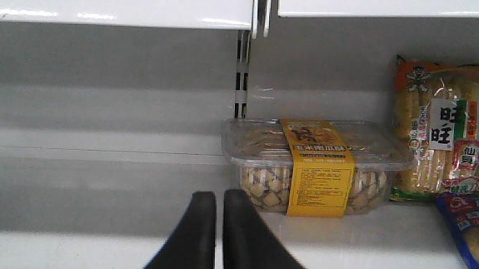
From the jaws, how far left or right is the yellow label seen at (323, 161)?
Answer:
13.1 cm right, more or less.
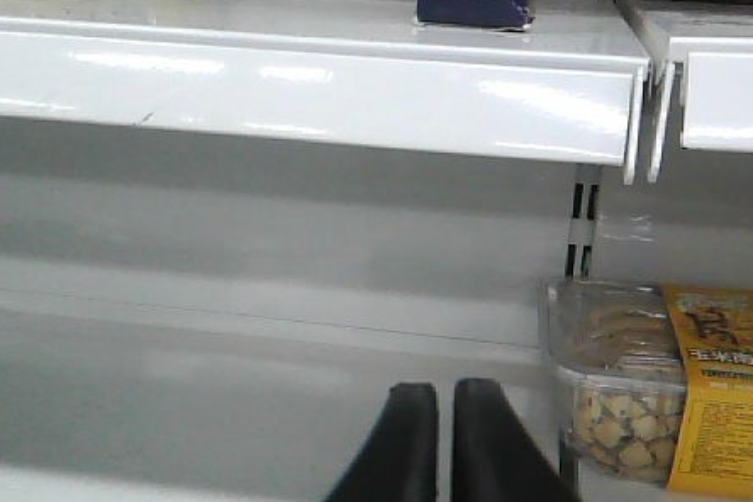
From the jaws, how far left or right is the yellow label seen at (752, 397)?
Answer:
18.3 cm right, more or less.
